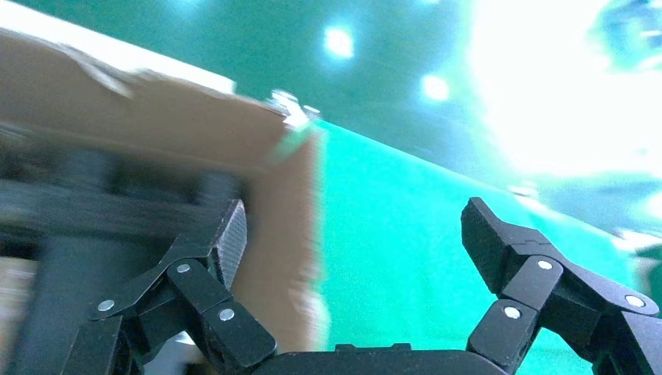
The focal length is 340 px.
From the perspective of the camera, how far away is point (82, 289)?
1.150 feet

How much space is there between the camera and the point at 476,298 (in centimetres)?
63.0

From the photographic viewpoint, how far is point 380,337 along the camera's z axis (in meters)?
0.520

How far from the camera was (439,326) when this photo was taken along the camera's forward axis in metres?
0.580
